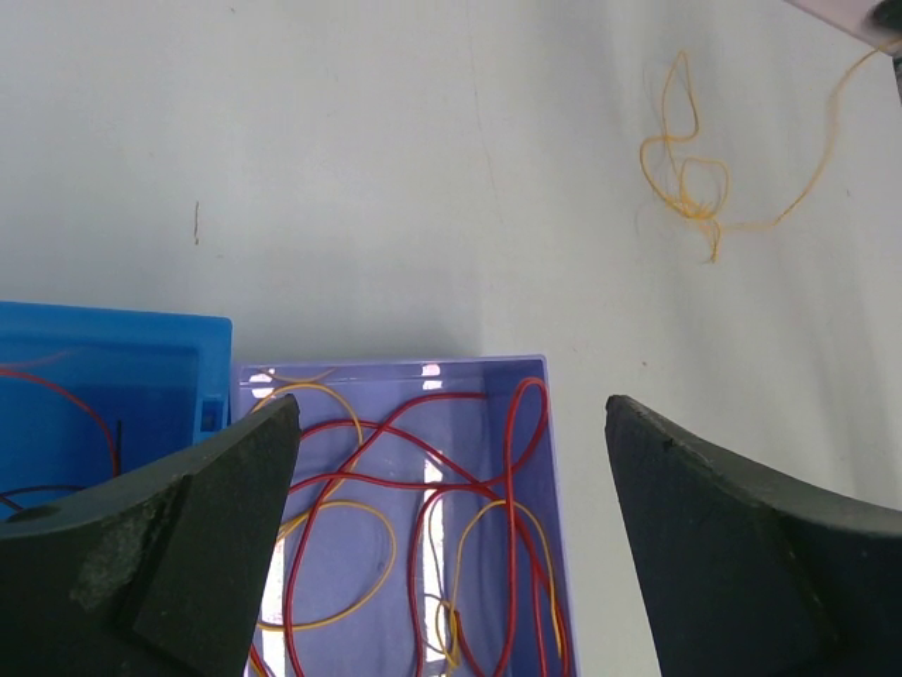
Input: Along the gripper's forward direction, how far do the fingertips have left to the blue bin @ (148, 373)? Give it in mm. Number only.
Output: 62
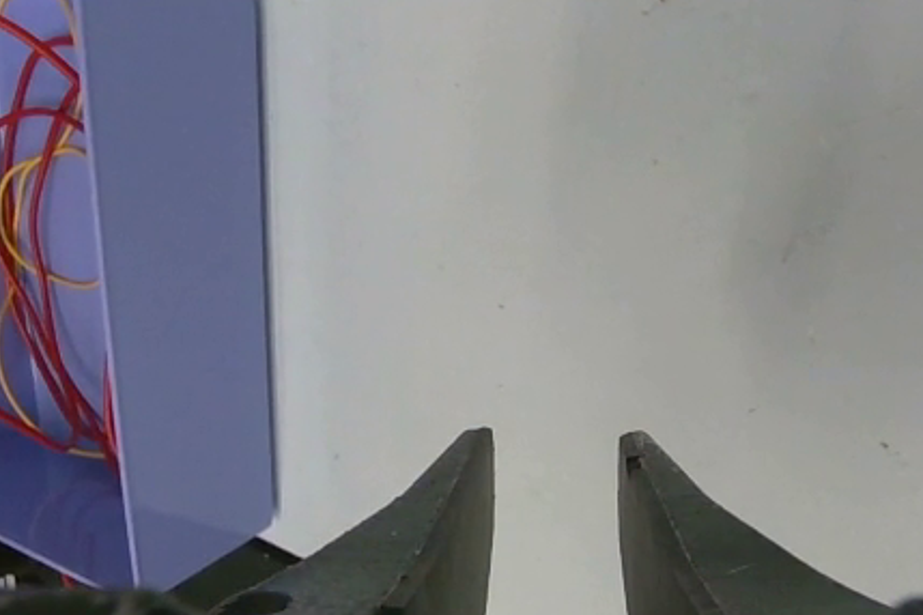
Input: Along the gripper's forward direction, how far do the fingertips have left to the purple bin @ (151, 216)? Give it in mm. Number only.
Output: 130
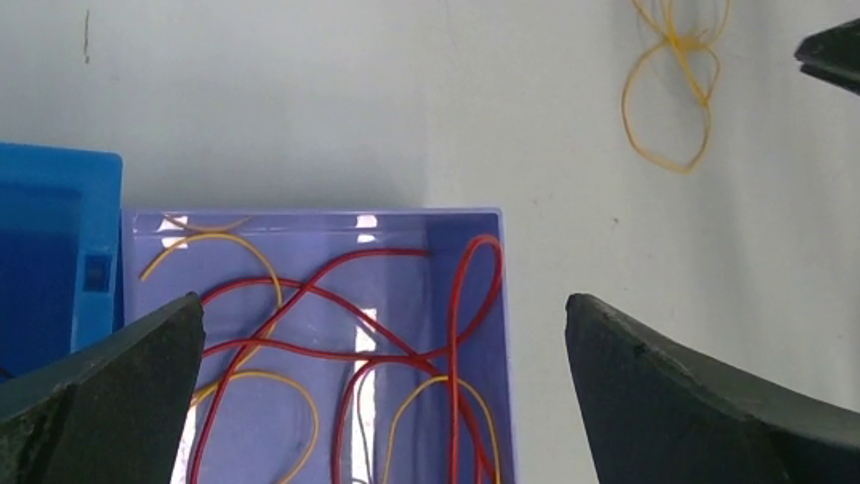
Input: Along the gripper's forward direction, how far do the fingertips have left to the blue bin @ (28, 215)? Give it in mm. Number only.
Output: 70
